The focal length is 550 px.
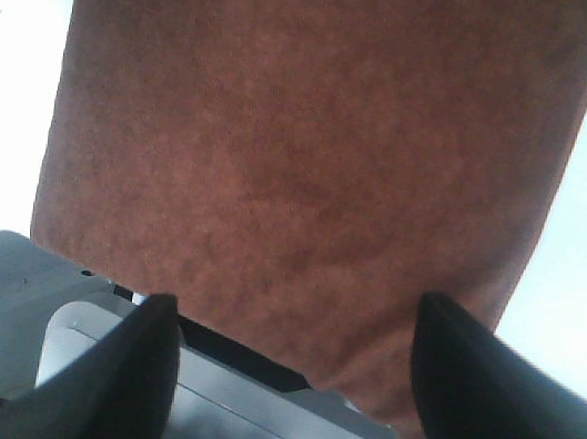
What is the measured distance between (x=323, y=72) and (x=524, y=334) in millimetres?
163

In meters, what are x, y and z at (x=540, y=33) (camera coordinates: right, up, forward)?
(0.112, 0.084, 0.250)

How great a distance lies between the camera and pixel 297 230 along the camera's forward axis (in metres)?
0.299

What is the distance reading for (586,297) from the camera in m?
0.263

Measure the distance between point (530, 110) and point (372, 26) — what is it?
0.085 meters

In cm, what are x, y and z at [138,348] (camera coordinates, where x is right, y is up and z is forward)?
(-2.6, -2.1, 9.4)

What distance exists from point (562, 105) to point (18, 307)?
101.7 centimetres

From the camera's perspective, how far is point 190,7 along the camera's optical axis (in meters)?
0.302

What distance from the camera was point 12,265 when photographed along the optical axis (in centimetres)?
113.5

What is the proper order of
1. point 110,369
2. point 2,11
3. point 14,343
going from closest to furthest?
point 110,369 → point 2,11 → point 14,343

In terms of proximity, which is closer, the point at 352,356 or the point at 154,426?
the point at 154,426

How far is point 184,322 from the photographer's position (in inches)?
13.33

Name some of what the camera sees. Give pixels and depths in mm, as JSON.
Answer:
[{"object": "towel", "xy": [317, 133], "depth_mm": 288}]

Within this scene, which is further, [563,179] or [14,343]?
[14,343]

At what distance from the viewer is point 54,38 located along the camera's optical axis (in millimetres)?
385

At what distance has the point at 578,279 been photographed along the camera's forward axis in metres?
0.263

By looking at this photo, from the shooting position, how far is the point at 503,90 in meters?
0.258
